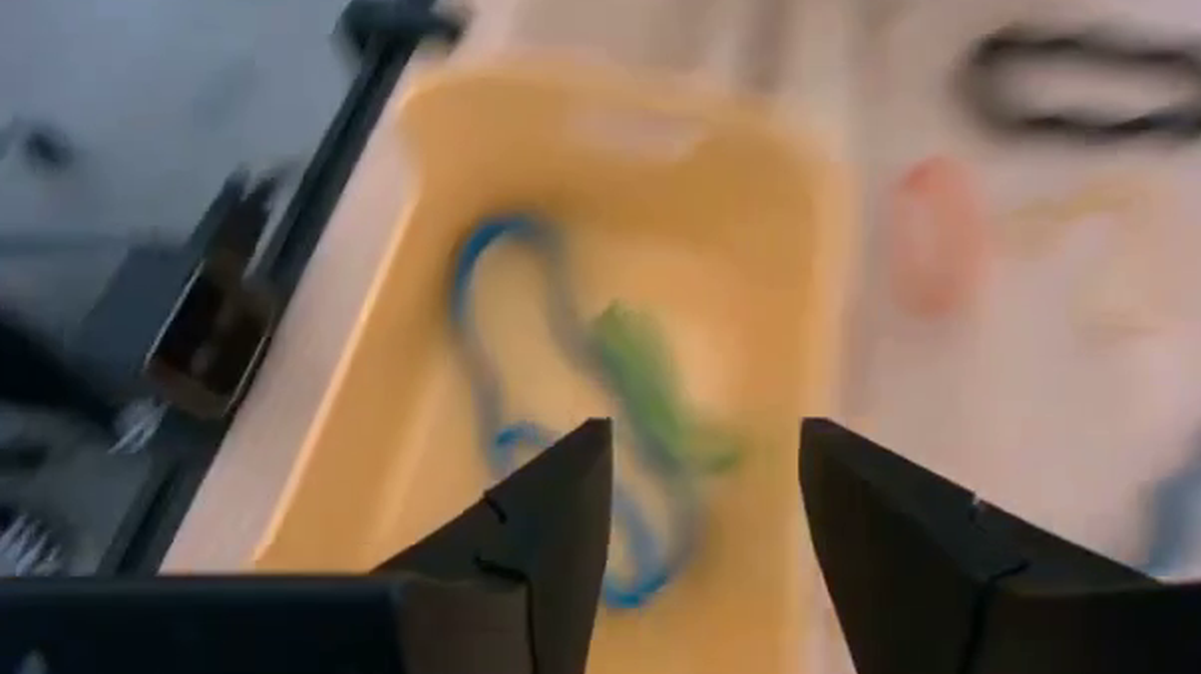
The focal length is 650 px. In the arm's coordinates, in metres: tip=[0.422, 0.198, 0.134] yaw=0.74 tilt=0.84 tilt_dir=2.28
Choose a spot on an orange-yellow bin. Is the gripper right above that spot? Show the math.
Orange-yellow bin: pixel (699, 206)
Where the gripper would land: (658, 559)
Gap right in the image ≈ 0.014 m
Gap up in the image ≈ 0.122 m
Image right, in the arm's axes = (cos(yaw), sin(yaw)) = (cos(0.74), sin(0.74)) = (0.738, 0.674)
Image up, in the arm's axes = (-sin(yaw), cos(yaw)) = (-0.674, 0.738)
Move = gap right * image right + gap up * image up = 0.014 * (0.738, 0.674) + 0.122 * (-0.674, 0.738) = (-0.072, 0.099) m
New position = tip + move = (0.422, 0.198) + (-0.072, 0.099) = (0.350, 0.297) m
Length of the move = sqrt((-0.072)^2 + 0.099^2) = 0.122 m
Lined up (within 0.02 m)? 0.122 >= 0.02, so no
